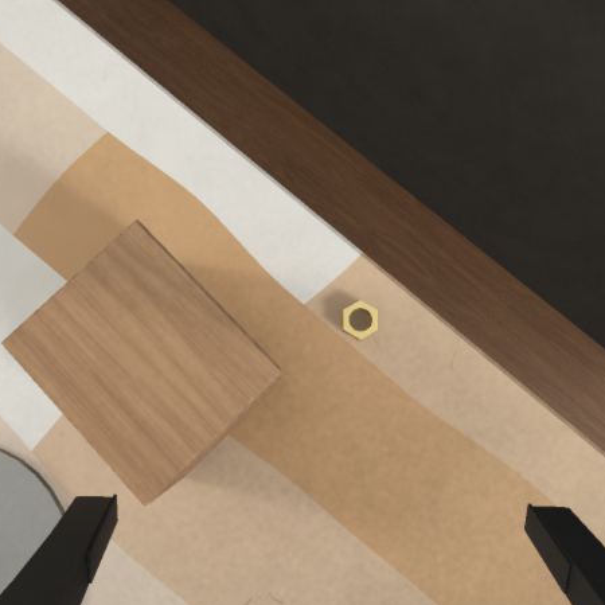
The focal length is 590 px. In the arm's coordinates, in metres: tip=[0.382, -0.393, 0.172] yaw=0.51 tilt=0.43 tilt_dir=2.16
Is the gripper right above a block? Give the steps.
Block: at (144, 362)
Spot straight below the gripper: (309, 454)
Offset right in the picture ≈ -0.049 m
Offset up in the picture ≈ 0.030 m
Picture right, in the arm's axes = (cos(yaw), sin(yaw)) = (cos(0.51), sin(0.51)) = (0.873, 0.488)
Picture up, in the arm's axes = (-sin(yaw), cos(yaw)) = (-0.488, 0.873)
Move = offset right × picture right + offset up × picture up = -0.049 × (0.873, 0.488) + 0.030 × (-0.488, 0.873) = (-0.057, 0.002) m
Target = tip + move = (0.382, -0.393) + (-0.057, 0.002) = (0.325, -0.391) m
Distance to move = √((-0.057)² + 0.002²) = 0.057 m
Lined up (within 0.02 m)? 0.057 ≥ 0.02, so no
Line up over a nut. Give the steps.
Nut: at (365, 309)
Spot straight below the gripper: (309, 454)
Offset right in the picture ≈ 0.020 m
Offset up in the picture ≈ 0.054 m
Picture right, in the arm's axes = (cos(yaw), sin(yaw)) = (cos(0.51), sin(0.51)) = (0.873, 0.488)
Picture up, in the arm's axes = (-sin(yaw), cos(yaw)) = (-0.488, 0.873)
Move = offset right × picture right + offset up × picture up = 0.020 × (0.873, 0.488) + 0.054 × (-0.488, 0.873) = (-0.009, 0.057) m
Target = tip + move = (0.382, -0.393) + (-0.009, 0.057) = (0.373, -0.336) m
Distance to move = √((-0.009)² + 0.057²) = 0.058 m
Lined up before the move (within 0.02 m)? 0.058 ≥ 0.02, so no
